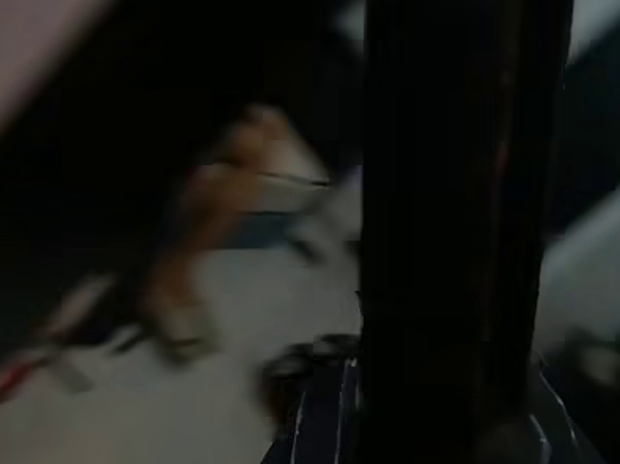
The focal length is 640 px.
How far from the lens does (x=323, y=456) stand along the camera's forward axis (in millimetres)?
72

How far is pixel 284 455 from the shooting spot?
74mm

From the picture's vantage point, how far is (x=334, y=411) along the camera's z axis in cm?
7.8

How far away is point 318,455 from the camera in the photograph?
0.072 m
